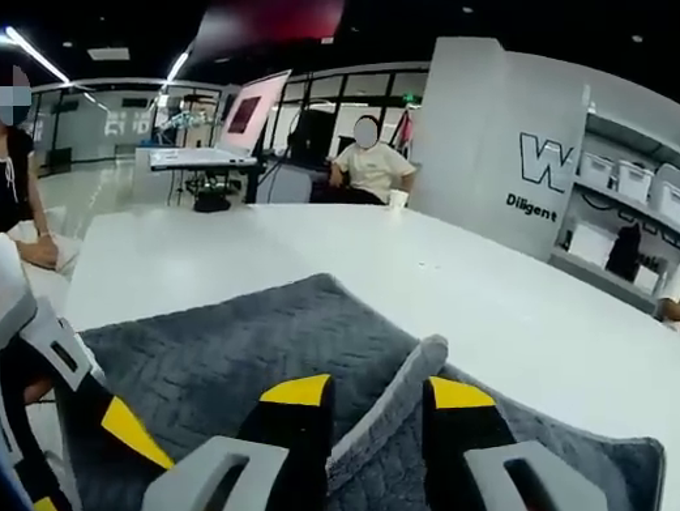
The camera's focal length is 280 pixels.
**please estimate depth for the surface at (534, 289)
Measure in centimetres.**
roughly 52.1 centimetres

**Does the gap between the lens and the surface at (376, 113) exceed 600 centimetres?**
no

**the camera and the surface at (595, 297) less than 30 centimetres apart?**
no

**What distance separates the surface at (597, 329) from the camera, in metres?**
roughly 0.361 metres

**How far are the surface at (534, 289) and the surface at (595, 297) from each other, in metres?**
roughly 0.312 metres

